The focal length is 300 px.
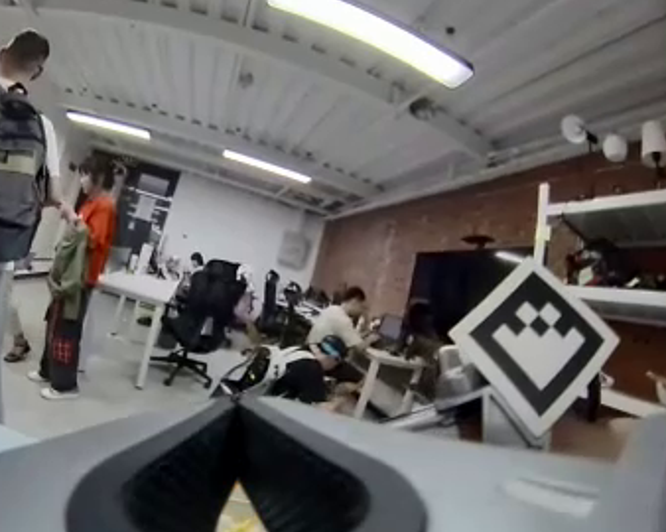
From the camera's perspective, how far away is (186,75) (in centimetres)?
246.2

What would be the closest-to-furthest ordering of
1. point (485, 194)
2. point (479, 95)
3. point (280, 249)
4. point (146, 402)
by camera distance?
point (146, 402)
point (479, 95)
point (485, 194)
point (280, 249)

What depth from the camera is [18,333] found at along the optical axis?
1.295m

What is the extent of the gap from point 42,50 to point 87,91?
339.6cm

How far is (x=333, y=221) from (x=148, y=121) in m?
3.556

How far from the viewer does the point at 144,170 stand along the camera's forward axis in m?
3.707

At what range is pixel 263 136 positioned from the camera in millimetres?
3679

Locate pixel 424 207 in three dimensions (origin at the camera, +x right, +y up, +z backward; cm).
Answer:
(110.5, 67.6, -366.7)

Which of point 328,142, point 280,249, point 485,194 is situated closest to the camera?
point 485,194

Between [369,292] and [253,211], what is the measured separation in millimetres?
2051

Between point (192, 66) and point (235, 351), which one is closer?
point (192, 66)

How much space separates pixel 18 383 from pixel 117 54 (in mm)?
3142

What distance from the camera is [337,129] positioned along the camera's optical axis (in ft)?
10.604

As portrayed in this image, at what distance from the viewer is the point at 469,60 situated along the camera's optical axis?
75.35 inches

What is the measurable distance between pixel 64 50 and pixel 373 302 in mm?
4827

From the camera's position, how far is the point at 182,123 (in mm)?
3361

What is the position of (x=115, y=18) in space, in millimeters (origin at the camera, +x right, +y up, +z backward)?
(-1427, 1884, -1376)

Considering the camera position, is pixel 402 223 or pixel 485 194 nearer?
pixel 485 194

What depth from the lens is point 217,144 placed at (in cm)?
358.1

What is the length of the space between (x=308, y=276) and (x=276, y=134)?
238.3cm

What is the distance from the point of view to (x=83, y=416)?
3.993 ft

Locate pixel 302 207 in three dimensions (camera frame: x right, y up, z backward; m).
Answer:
(-0.453, 0.912, -4.651)

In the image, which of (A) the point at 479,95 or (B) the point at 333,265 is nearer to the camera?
(A) the point at 479,95
